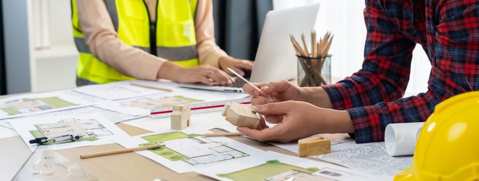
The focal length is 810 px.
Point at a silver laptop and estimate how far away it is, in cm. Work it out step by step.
Position in the image: (274, 47)
Edge pixels: (220, 90), (318, 4)
Apparent size = √((318 - 220)² + (90 - 4)²) = 130 px
True size ≈ 32.4 cm
Distance from the camera = focal length × true size / apparent size = 810 × 32.4 / 130 = 201.9 cm
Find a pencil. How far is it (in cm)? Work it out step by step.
Position in the image: (120, 151)
Edge pixels: (79, 156), (163, 145)
Apparent size = √((163 - 79)² + (156 - 145)²) = 85 px
True size ≈ 14.7 cm
Distance from the camera = focal length × true size / apparent size = 810 × 14.7 / 85 = 140.1 cm
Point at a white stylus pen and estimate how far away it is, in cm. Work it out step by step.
Position in the image: (251, 84)
Edge pixels: (226, 67), (274, 101)
Apparent size = √((274 - 226)² + (101 - 67)²) = 59 px
True size ≈ 12.0 cm
Distance from the camera = focal length × true size / apparent size = 810 × 12.0 / 59 = 164.7 cm
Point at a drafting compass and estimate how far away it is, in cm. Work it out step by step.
Position in the image: (56, 138)
Edge pixels: (29, 141), (81, 136)
Apparent size = √((81 - 29)² + (141 - 136)²) = 52 px
True size ≈ 9.6 cm
Distance from the camera = focal length × true size / apparent size = 810 × 9.6 / 52 = 149.5 cm
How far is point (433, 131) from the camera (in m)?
1.131
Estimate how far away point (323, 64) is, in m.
1.974
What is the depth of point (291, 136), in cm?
146.2
